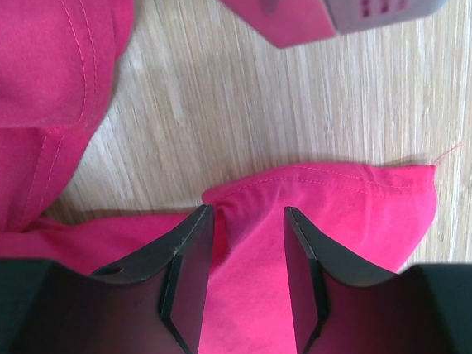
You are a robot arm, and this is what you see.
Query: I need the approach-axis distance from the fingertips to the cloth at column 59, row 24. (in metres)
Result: 0.024 m
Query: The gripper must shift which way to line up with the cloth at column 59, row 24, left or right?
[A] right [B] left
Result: B
